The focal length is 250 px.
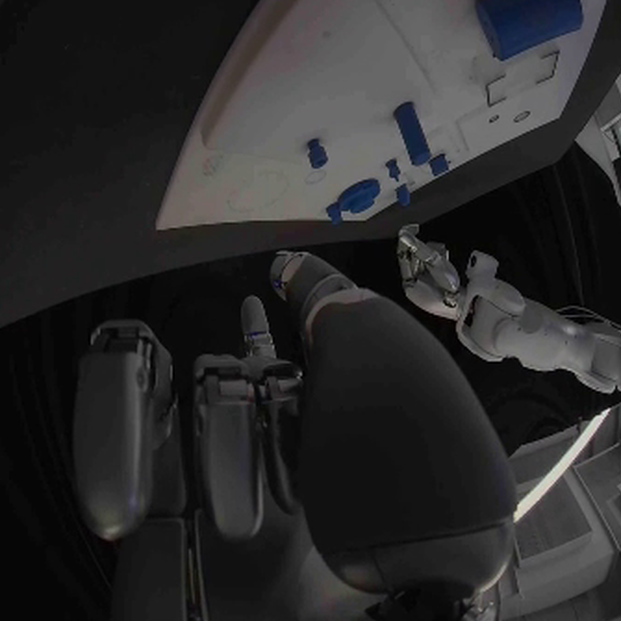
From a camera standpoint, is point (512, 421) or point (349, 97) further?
point (512, 421)

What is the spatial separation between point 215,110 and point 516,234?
123.8 cm

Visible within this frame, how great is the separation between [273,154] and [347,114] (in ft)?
0.19

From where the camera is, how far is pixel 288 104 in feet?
0.41

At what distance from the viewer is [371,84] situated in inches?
5.04

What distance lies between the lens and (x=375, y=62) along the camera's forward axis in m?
0.11

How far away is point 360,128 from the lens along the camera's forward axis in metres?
0.17

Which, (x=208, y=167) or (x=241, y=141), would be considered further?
(x=208, y=167)

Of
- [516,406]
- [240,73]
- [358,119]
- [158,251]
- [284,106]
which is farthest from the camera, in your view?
[516,406]

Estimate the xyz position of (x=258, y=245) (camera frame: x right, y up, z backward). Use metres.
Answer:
(-0.084, 0.084, -0.391)

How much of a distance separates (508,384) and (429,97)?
1071 millimetres

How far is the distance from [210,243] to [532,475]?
7.613ft

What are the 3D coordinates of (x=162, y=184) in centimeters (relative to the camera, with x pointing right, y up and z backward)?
(-11.5, 7.9, -16.5)

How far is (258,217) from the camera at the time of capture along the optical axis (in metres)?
0.29

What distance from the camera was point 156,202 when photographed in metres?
0.18

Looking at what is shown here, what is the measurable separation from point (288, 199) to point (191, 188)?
0.395 feet

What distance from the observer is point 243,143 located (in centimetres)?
14.1

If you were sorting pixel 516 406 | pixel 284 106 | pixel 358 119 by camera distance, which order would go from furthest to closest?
pixel 516 406, pixel 358 119, pixel 284 106

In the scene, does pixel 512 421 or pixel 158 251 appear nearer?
pixel 158 251

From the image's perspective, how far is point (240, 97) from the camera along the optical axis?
10.7 centimetres

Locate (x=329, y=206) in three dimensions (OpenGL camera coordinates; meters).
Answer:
(0.026, 0.119, -0.342)

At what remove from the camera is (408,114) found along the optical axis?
0.15m
